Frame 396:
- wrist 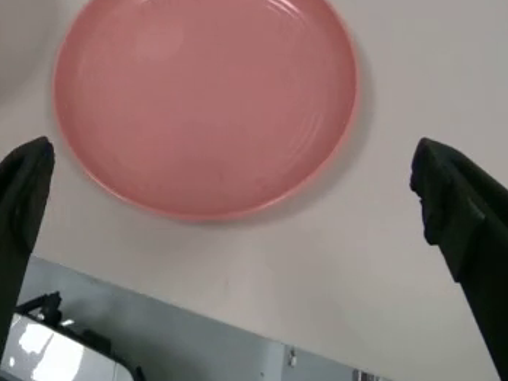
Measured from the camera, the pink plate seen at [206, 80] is 28.6 cm away.
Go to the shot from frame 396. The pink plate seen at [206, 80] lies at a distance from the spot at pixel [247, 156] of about 5.6 cm.
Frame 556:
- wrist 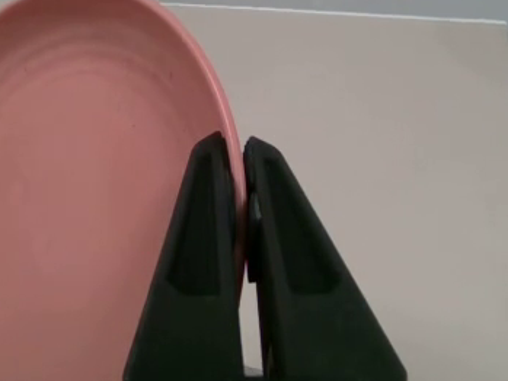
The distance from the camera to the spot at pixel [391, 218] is 44.4 cm.
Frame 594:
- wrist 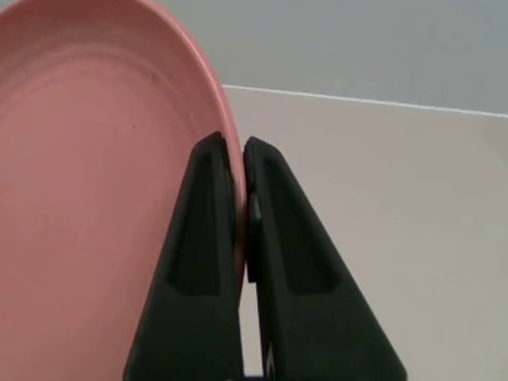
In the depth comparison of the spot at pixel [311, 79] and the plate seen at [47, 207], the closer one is the plate seen at [47, 207].
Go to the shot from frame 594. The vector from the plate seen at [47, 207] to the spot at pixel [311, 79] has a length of 67.2 cm.
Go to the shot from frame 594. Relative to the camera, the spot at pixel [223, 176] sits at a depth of 10.4 cm.
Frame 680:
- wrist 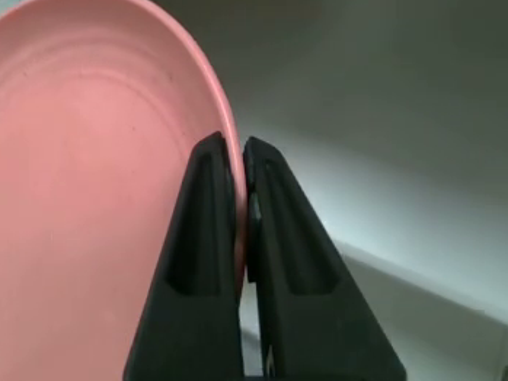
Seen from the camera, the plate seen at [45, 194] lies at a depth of 16.0 cm.
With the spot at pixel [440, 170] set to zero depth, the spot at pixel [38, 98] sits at -20.2 cm.
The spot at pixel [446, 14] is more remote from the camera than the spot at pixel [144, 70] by 32.2 cm.
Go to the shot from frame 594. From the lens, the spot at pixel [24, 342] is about 15.6 cm away.
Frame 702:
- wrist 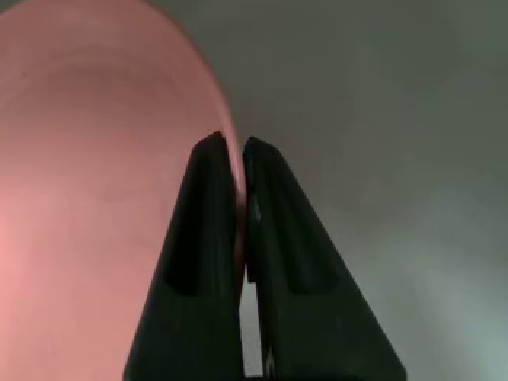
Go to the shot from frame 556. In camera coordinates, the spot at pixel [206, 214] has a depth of 9.5 cm.
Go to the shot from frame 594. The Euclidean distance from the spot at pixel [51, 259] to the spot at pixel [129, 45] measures 7.7 cm.
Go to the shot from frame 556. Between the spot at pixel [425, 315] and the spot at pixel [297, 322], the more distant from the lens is the spot at pixel [425, 315].
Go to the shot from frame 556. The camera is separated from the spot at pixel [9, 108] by 17.0 cm.
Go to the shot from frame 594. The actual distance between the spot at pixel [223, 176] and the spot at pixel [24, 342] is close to 10.4 cm.
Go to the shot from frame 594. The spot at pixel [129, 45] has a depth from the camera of 14.9 cm.
